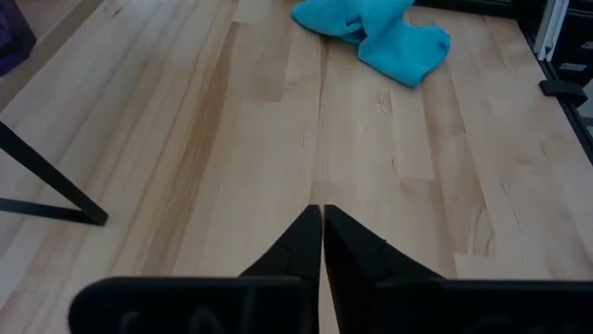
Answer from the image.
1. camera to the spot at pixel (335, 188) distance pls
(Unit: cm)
Approximately 30.8cm.
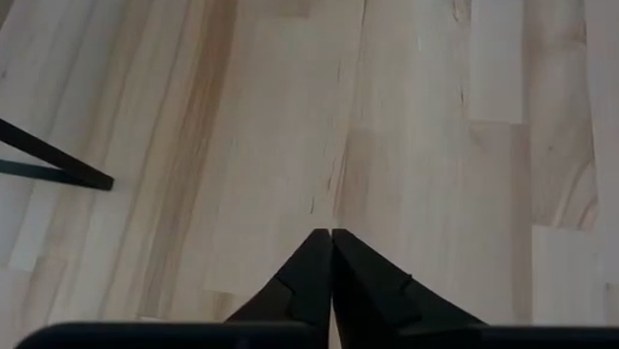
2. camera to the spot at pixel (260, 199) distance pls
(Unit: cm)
Approximately 30.1cm.
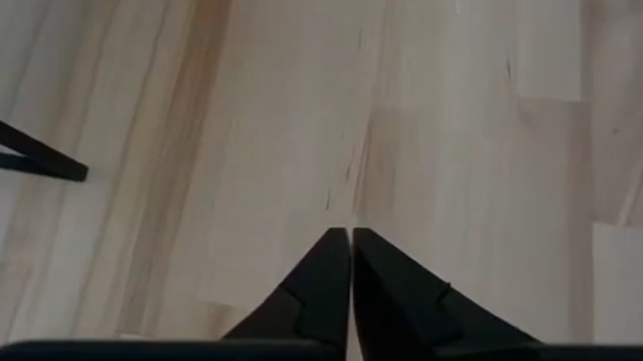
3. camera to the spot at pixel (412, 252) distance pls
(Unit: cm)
Approximately 28.5cm.
